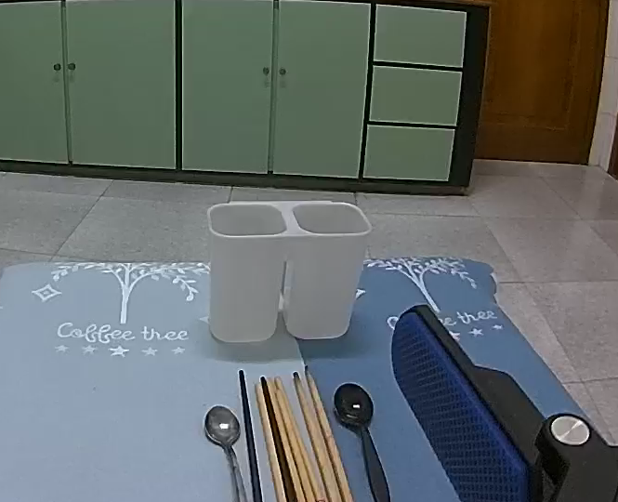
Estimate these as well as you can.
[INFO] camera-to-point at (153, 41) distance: 198 cm
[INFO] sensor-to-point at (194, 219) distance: 197 cm
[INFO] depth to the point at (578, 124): 278 cm
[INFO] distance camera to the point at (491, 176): 258 cm
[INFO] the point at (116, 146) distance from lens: 217 cm
